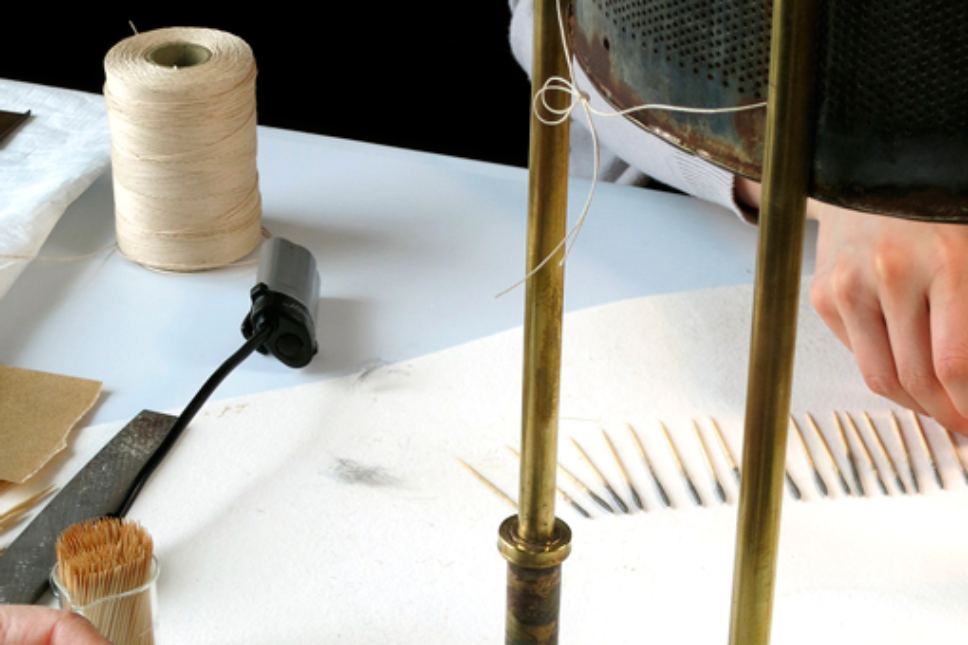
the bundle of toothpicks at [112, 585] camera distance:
79.0cm.
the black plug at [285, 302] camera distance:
99.3cm.
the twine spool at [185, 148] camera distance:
101.3cm.
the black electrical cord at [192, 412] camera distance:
95.5cm.
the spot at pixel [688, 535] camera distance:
91.9cm.
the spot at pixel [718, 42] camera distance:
63.4cm.
